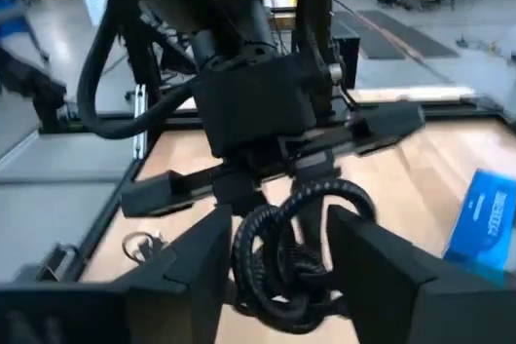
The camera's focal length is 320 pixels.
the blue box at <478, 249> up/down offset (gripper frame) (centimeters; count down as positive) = 13.5
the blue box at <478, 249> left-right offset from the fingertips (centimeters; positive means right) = 21.9
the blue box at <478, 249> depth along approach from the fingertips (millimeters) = 177
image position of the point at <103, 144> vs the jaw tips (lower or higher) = higher
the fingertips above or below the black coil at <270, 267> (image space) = above
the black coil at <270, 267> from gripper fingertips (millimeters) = 16
